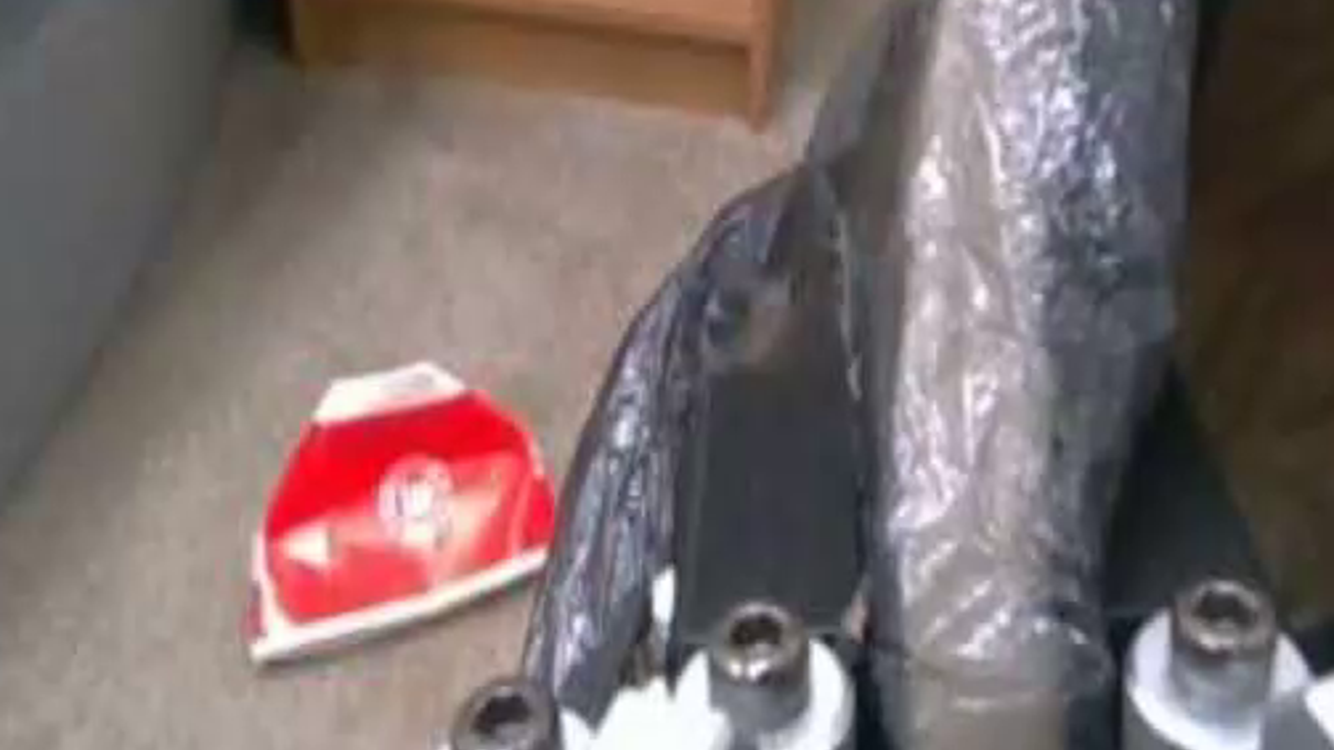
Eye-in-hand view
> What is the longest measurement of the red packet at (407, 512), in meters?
It comes to about 0.15 m.
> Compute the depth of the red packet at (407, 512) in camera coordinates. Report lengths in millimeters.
The red packet at (407, 512) sits about 683 mm away.
